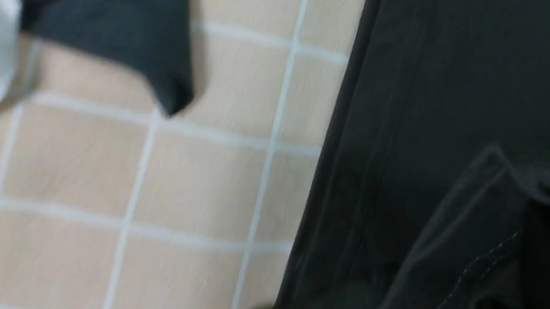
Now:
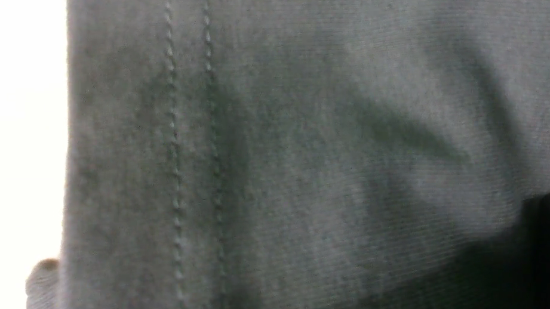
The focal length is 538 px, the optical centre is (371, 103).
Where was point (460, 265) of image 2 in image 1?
out of view
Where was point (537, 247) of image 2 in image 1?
on the gripper
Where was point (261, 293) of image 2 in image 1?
out of view
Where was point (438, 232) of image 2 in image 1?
out of view
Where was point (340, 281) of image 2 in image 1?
out of view
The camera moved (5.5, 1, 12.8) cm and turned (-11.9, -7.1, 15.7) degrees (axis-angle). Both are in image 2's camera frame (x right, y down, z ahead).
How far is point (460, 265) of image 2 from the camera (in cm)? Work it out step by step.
Match in image 1: out of view, so can't triangulate
Depth by eye: about 9.9 cm
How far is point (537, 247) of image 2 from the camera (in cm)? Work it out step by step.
Match in image 1: it moves with the camera, so can't triangulate
Depth by eye: about 10.9 cm
